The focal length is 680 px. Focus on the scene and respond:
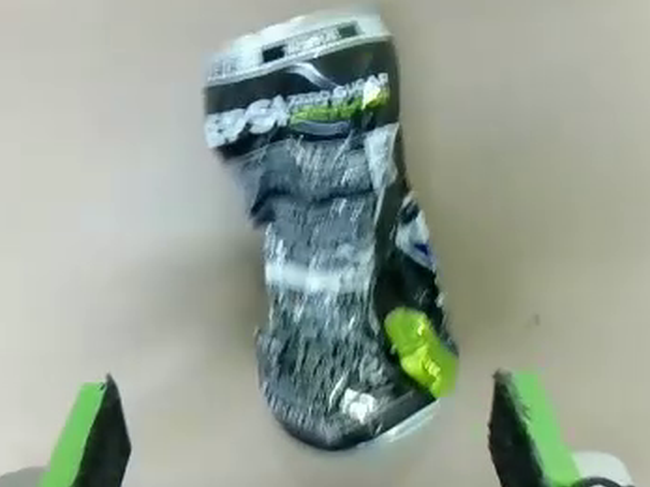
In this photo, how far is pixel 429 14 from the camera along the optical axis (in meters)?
0.23

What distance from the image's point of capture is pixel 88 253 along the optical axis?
0.783ft

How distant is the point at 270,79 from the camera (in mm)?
181

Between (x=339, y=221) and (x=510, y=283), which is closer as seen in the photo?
(x=339, y=221)

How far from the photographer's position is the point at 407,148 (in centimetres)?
23.4

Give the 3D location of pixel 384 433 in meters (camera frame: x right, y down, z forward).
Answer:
(0.019, 0.060, 0.207)

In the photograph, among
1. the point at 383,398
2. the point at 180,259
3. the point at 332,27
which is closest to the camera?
the point at 332,27

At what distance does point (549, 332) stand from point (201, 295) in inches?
5.15

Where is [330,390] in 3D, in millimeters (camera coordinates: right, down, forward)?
(2, 45, 205)

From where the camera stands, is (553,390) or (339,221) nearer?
(339,221)

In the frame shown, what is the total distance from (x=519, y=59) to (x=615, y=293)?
9.6 centimetres

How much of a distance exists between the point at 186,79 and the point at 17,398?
0.14 metres

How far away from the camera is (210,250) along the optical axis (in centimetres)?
23.9

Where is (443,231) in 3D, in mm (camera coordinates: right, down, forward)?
(42, -4, 239)

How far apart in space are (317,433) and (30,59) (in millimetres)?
167

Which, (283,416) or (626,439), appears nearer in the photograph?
(283,416)

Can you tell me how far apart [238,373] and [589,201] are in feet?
0.47

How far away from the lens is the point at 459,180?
0.773 ft

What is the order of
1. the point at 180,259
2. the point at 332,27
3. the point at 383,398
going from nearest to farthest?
the point at 332,27 < the point at 383,398 < the point at 180,259

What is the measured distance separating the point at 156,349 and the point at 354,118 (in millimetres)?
121

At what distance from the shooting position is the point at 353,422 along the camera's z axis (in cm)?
20.4

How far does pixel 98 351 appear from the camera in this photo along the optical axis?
245 millimetres

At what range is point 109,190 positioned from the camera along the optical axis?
0.23 meters
